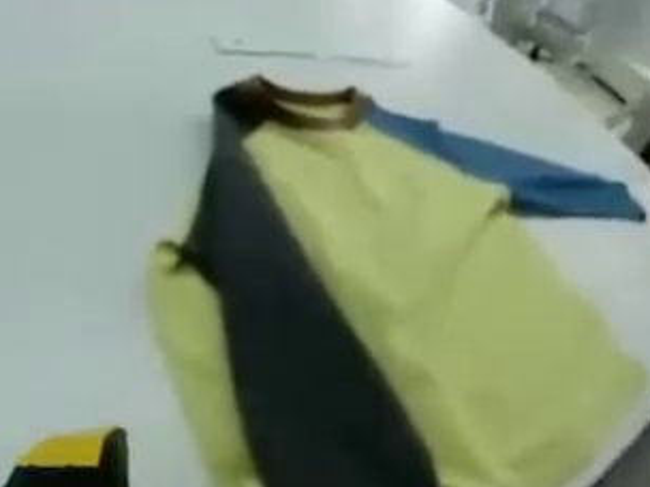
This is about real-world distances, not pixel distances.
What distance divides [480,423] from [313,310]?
0.420ft

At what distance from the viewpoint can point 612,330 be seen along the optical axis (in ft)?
1.19

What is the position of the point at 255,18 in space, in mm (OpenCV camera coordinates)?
(-115, -340, 628)

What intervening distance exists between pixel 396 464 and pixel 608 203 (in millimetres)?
496

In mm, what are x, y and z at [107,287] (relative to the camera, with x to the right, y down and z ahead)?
(-140, 28, 267)

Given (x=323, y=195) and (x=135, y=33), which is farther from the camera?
(x=135, y=33)

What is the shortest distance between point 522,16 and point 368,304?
384.2 centimetres

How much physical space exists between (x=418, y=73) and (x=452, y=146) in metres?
0.20

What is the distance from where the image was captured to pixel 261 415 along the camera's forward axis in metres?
0.23

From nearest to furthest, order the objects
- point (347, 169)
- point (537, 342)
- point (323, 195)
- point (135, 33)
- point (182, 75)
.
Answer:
point (537, 342), point (323, 195), point (347, 169), point (182, 75), point (135, 33)

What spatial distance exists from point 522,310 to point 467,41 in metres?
0.72

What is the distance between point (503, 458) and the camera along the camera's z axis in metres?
0.24

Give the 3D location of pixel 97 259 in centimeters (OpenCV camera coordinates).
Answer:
(-15.4, 1.1, 27.8)

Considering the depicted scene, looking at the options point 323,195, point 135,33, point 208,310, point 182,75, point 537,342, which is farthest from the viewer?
point 135,33

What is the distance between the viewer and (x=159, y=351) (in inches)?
9.80

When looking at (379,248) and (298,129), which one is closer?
(379,248)

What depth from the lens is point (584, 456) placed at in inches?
10.21

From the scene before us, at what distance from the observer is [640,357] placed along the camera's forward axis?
34.6 centimetres

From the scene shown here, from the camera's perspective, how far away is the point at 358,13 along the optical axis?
0.77 m

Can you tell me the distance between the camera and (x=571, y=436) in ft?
0.87

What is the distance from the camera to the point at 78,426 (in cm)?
20.3

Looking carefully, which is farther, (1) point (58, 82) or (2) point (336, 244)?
(1) point (58, 82)
